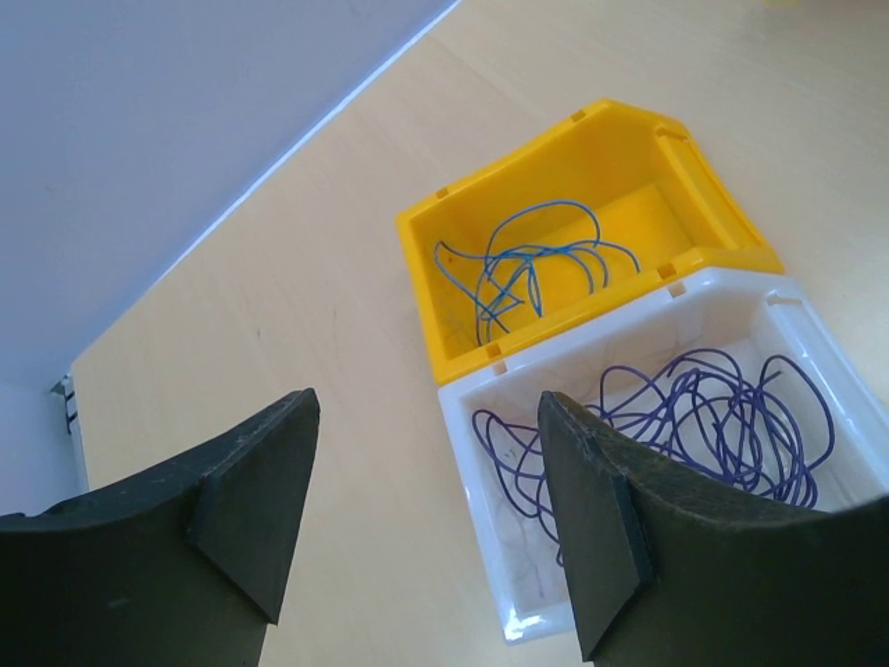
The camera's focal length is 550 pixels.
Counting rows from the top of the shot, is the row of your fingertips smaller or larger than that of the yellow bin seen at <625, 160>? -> larger
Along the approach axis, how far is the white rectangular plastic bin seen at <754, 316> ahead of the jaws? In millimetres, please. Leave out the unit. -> 96
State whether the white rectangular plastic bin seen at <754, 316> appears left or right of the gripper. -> right
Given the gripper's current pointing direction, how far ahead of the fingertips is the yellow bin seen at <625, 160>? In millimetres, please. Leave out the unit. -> 211
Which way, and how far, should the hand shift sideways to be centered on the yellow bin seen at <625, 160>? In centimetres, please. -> right: 11.5
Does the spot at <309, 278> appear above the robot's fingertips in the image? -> yes
